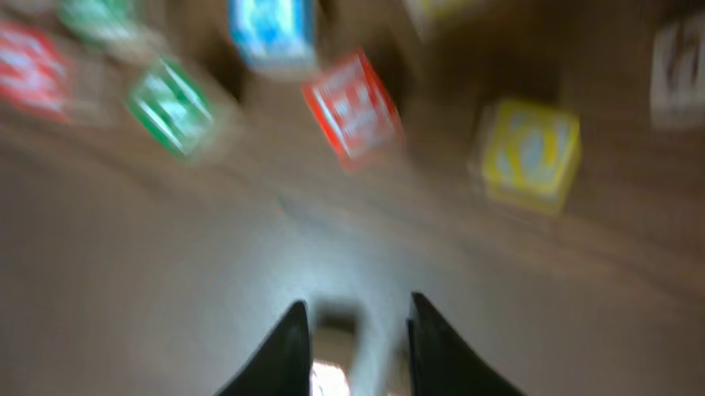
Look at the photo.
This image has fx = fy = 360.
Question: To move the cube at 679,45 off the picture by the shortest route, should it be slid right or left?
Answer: right

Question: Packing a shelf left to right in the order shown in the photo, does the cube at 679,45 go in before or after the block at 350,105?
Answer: after

